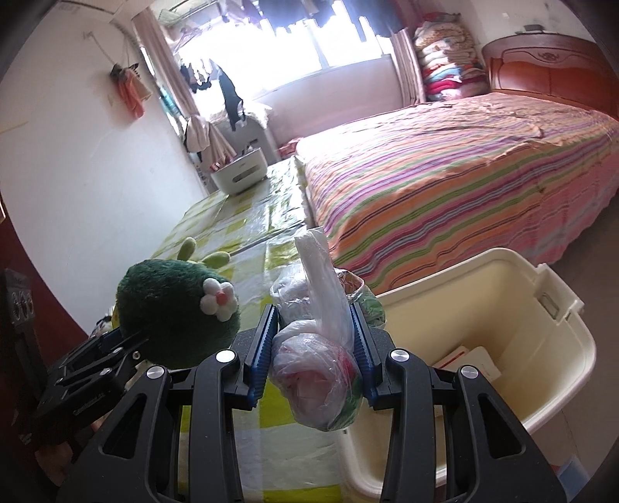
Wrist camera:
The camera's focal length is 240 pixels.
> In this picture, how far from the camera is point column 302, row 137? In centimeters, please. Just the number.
252.8
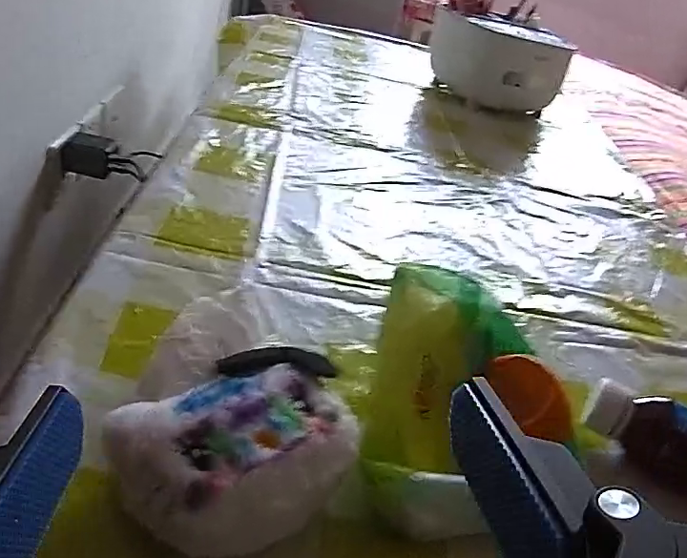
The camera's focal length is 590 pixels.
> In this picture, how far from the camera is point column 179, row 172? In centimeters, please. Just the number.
43.6
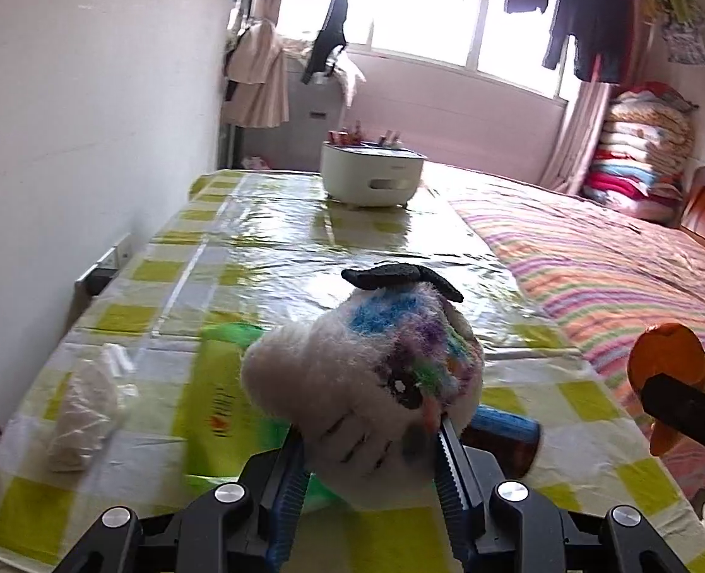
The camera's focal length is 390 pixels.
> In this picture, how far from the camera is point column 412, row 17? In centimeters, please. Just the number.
221.5
